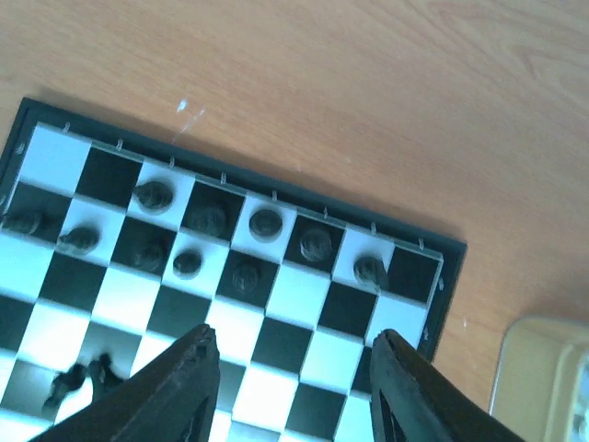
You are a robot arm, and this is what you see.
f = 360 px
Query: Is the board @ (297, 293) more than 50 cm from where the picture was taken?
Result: No
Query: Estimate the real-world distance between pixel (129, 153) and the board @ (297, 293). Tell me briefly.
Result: From pixel (129, 153) to the board @ (297, 293) it is 12.8 cm.
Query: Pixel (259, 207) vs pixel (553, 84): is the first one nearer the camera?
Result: Yes
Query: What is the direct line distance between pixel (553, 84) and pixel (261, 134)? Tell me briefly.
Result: Measured in 3D, the distance from pixel (553, 84) to pixel (261, 134) is 20.8 cm.
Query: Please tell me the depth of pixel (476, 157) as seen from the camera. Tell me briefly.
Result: The distance between the lens and pixel (476, 157) is 24.5 cm.
